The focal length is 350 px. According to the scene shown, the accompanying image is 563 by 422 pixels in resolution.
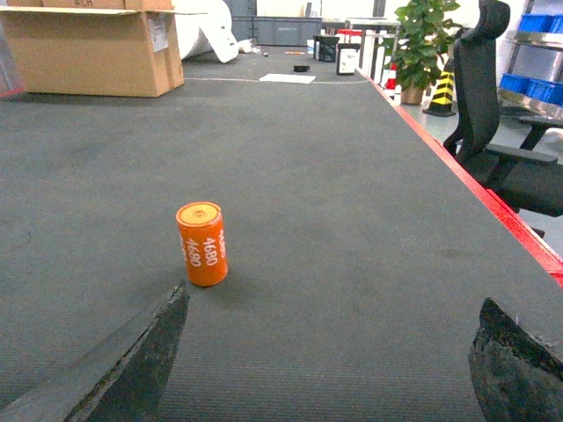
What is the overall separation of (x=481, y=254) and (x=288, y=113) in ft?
2.328

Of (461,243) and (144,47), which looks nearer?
(461,243)

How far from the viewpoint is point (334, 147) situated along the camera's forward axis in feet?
2.567

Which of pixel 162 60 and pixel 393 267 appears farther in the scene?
pixel 162 60

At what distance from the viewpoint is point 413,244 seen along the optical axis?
0.458 metres

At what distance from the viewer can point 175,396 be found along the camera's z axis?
281 millimetres

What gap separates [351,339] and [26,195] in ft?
1.780

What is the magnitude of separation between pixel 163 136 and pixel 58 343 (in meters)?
0.593

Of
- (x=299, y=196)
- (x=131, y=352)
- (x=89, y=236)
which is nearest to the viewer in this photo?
(x=131, y=352)

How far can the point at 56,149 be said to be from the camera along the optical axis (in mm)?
735

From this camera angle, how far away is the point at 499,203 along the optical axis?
0.561 m

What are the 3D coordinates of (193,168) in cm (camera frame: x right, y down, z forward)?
(-17.5, -9.6, 66.2)

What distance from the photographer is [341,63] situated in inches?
61.68

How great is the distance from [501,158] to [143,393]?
1590 mm

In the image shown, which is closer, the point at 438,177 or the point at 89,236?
the point at 89,236

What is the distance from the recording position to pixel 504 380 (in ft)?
0.273

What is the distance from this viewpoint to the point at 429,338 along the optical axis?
0.329 metres

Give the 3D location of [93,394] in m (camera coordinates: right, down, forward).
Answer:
(-0.035, 0.031, 0.063)

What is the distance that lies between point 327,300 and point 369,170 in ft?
1.209

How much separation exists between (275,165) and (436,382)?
1.567ft

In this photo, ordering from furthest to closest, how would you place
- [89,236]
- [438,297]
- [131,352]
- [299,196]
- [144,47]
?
1. [144,47]
2. [299,196]
3. [89,236]
4. [438,297]
5. [131,352]

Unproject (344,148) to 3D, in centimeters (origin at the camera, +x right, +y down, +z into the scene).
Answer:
(12.6, -15.7, 77.8)

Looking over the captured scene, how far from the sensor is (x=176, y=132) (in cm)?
84.7
